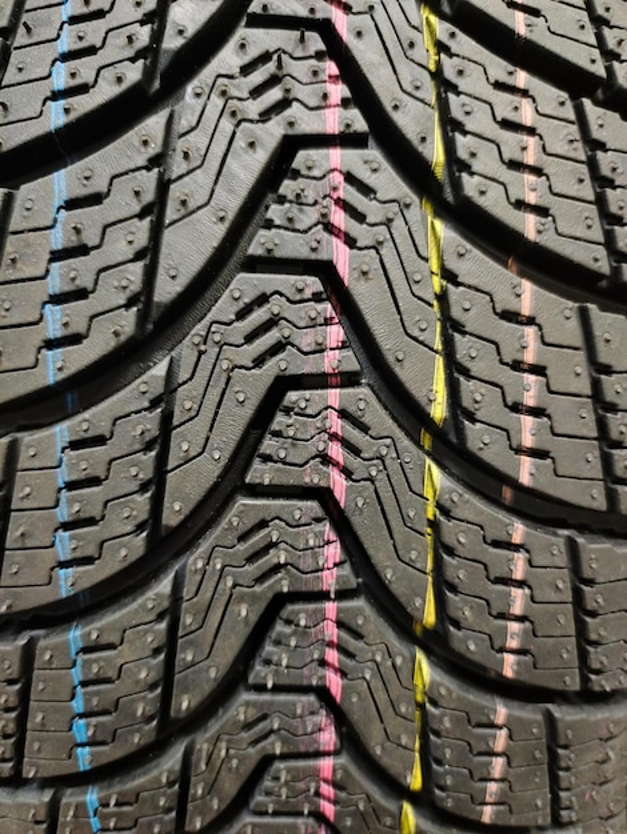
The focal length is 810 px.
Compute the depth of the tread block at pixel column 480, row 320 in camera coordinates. 8.1 inches.
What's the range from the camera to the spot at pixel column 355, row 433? 7.9 inches.
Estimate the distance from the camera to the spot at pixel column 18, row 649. 7.9 inches.
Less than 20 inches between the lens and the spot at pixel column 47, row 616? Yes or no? Yes.
